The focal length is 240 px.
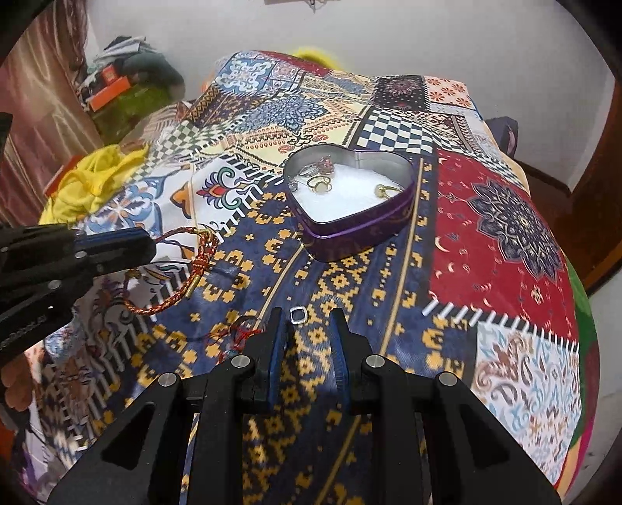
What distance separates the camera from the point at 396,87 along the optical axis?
0.496 metres

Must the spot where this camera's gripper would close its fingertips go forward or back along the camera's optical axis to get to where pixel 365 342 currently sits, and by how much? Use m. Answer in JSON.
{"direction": "back", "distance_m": 0.038}

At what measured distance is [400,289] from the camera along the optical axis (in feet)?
0.439

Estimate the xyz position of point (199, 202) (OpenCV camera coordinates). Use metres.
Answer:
(-0.093, -0.048, 0.198)

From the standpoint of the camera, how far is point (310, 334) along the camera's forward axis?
128 millimetres

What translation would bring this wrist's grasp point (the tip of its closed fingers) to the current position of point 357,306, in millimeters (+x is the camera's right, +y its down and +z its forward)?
(30, -8, 4)

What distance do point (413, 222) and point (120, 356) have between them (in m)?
0.222

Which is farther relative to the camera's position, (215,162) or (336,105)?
(336,105)

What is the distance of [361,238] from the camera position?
148 mm

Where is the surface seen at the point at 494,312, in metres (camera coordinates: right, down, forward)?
(0.117, 0.034, 0.109)

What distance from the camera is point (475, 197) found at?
0.170 m

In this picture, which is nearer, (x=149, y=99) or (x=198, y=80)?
(x=149, y=99)

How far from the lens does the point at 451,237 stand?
152 mm

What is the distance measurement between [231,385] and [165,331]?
8.6 cm

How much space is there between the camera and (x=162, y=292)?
13.4 centimetres

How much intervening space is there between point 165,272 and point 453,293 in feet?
0.614

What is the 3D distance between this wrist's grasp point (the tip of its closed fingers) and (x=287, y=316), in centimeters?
1.2

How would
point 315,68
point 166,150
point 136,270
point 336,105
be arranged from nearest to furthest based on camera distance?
point 136,270 < point 336,105 < point 166,150 < point 315,68

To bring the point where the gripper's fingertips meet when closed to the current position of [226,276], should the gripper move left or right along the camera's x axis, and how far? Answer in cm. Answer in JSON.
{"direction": "left", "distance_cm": 5.4}

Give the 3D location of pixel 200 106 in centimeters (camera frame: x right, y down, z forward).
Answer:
(-22.6, -33.4, 42.0)

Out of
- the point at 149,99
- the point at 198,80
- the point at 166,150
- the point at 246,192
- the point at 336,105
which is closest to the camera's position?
the point at 246,192

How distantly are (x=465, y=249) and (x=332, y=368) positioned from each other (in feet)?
0.397

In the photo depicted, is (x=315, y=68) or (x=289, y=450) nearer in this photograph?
(x=289, y=450)

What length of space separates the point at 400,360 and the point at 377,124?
0.261 metres

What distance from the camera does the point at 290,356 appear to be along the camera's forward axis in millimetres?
122

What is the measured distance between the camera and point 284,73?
45.2 cm

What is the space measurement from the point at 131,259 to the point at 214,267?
0.203 ft
